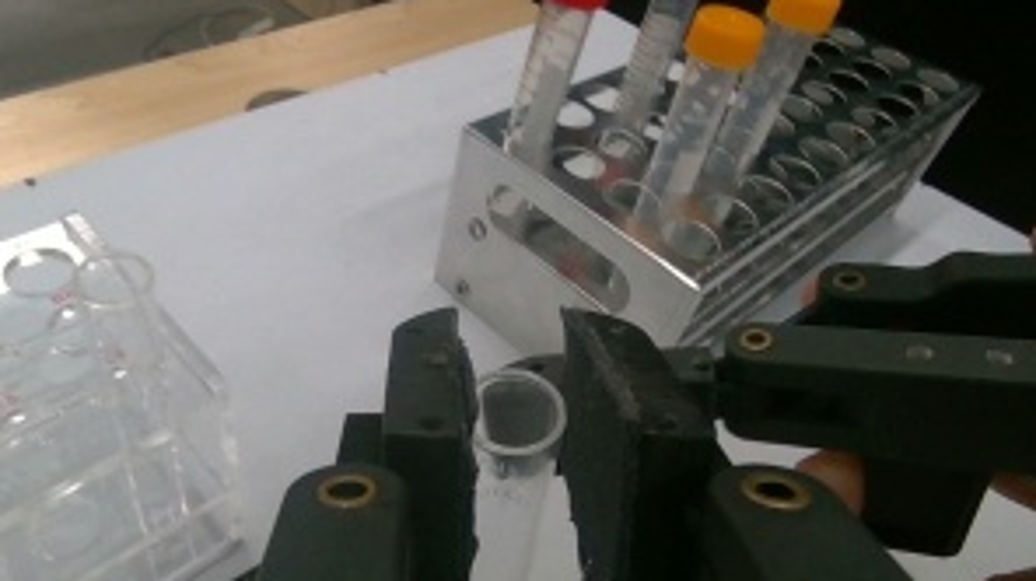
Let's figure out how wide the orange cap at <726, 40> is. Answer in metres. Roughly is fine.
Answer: Around 0.02 metres across.
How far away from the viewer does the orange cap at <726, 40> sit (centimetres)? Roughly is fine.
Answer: Roughly 22 centimetres.
